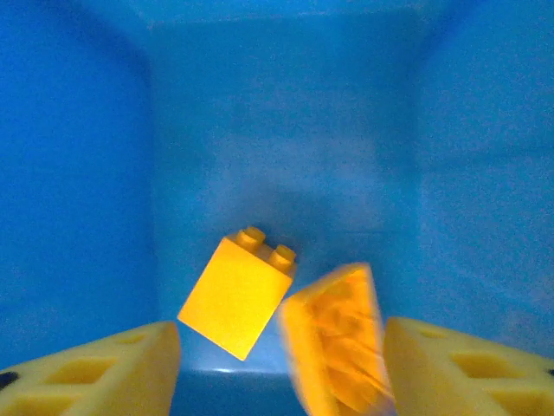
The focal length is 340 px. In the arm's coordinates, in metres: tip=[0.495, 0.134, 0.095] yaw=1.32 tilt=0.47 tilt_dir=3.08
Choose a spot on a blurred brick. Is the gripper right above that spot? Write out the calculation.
Blurred brick: at (337, 342)
Spot straight below the gripper: (294, 285)
Gap right in the image ≈ 0.017 m
Gap up in the image ≈ -0.015 m
Image right, in the arm's axes = (cos(yaw), sin(yaw)) = (cos(1.32), sin(1.32)) = (0.248, 0.969)
Image up, in the arm's axes = (-sin(yaw), cos(yaw)) = (-0.969, 0.248)
Move = gap right · image right + gap up · image up = 0.017 · (0.248, 0.969) + (-0.015) · (-0.969, 0.248) = (0.019, 0.013) m
New position = tip + move = (0.495, 0.134) + (0.019, 0.013) = (0.514, 0.147) m
Distance to move = √(0.019² + 0.013²) = 0.023 m
Lined up (within 0.02 m)? 0.023 ≥ 0.02, so no
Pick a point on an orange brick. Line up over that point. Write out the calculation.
Orange brick: at (235, 294)
Spot straight below the gripper: (294, 285)
Gap right in the image ≈ -0.021 m
Gap up in the image ≈ 0.004 m
Image right, in the arm's axes = (cos(yaw), sin(yaw)) = (cos(1.32), sin(1.32)) = (0.248, 0.969)
Image up, in the arm's axes = (-sin(yaw), cos(yaw)) = (-0.969, 0.248)
Move = gap right · image right + gap up · image up = -0.021 · (0.248, 0.969) + 0.004 · (-0.969, 0.248) = (-0.009, -0.019) m
New position = tip + move = (0.495, 0.134) + (-0.009, -0.019) = (0.486, 0.115) m
Distance to move = √((-0.009)² + (-0.019)²) = 0.021 m
Lined up to begin with (within 0.02 m)? 0.021 ≥ 0.02, so no
